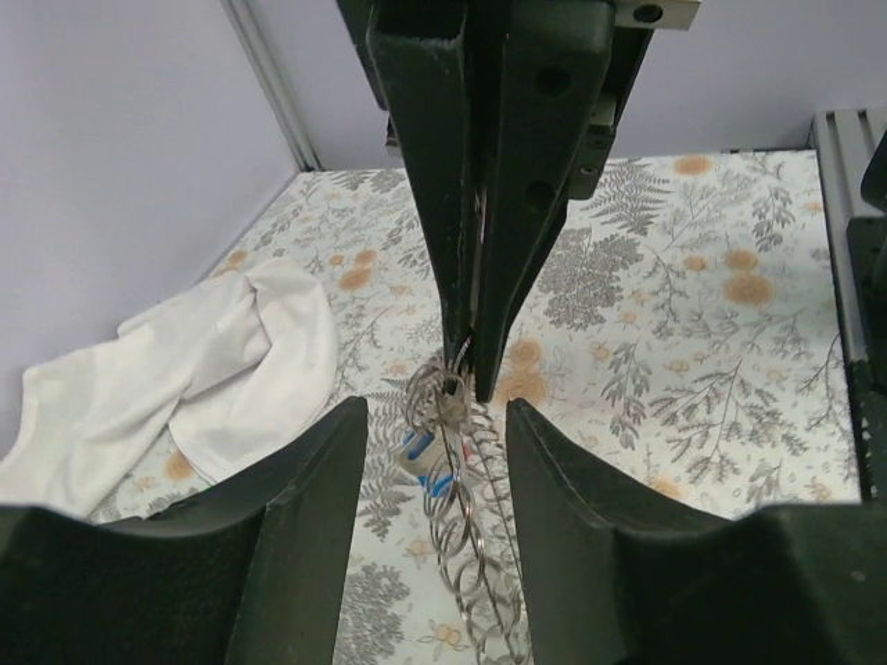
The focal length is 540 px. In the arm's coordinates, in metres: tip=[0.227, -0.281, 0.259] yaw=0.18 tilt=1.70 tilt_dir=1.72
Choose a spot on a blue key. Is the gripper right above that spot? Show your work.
Blue key: at (420, 450)
Going straight down, the gripper lands: below the image
Error right in the image ≈ -0.015 m
Error up in the image ≈ 0.014 m
Image right, in the arm's axes = (cos(yaw), sin(yaw)) = (cos(0.18), sin(0.18)) = (0.984, 0.179)
Image up, in the arm's axes = (-sin(yaw), cos(yaw)) = (-0.179, 0.984)
Move = error right * image right + error up * image up = -0.015 * (0.984, 0.179) + 0.014 * (-0.179, 0.984) = (-0.017, 0.011) m
Goal = tip + move = (0.227, -0.281) + (-0.017, 0.011) = (0.210, -0.270) m
Distance to move = sqrt((-0.017)^2 + 0.011^2) = 0.02025 m
Lined up (within 0.02 m)? 0.02025 >= 0.02, so no
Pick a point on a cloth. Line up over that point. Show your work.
Cloth: at (208, 360)
Going straight down, the gripper lands: below the image
Error right in the image ≈ -0.285 m
Error up in the image ≈ 0.277 m
Image right, in the arm's axes = (cos(yaw), sin(yaw)) = (cos(0.18), sin(0.18)) = (0.984, 0.179)
Image up, in the arm's axes = (-sin(yaw), cos(yaw)) = (-0.179, 0.984)
Move = error right * image right + error up * image up = -0.285 * (0.984, 0.179) + 0.277 * (-0.179, 0.984) = (-0.330, 0.222) m
Goal = tip + move = (0.227, -0.281) + (-0.330, 0.222) = (-0.103, -0.059) m
Distance to move = sqrt((-0.330)^2 + 0.222^2) = 0.398 m
Lined up before moving (within 0.02 m)? 0.398 >= 0.02, so no
